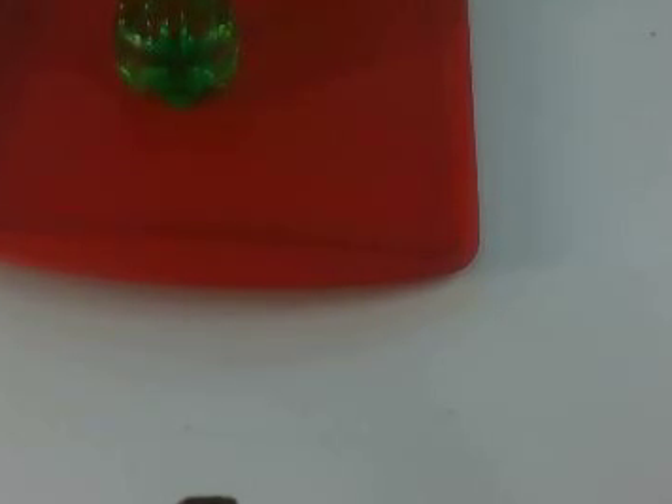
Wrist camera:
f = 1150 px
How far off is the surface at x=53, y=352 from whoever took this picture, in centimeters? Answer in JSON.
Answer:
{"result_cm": 46.9}
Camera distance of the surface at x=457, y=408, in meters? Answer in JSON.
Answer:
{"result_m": 0.466}
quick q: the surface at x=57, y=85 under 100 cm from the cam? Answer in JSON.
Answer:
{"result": true}
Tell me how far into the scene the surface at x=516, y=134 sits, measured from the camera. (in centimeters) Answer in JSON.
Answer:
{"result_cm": 57.2}
